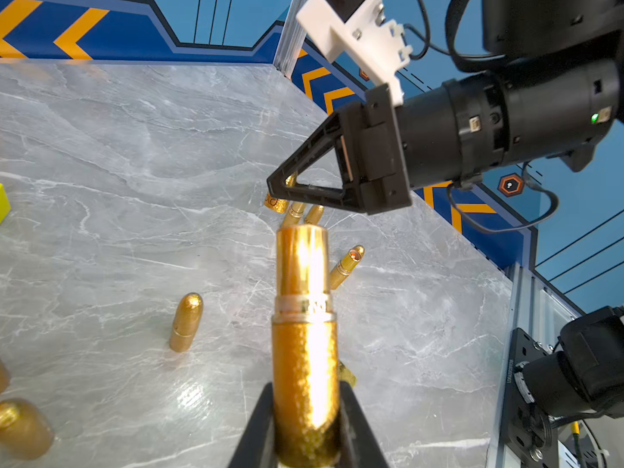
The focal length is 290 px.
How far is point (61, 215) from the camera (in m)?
0.275
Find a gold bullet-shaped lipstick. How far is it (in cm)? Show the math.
Pixel: (304, 326)
Opposite edges: (272, 348), (336, 345)
Apparent size = √((336 - 272)² + (348 - 345)²) = 64 px
Real size ≈ 1.7 cm
Distance from the camera = focal length × real size / apparent size = 290 × 1.7 / 64 = 7.7 cm
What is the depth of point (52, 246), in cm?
25.4
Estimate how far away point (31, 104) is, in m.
0.338
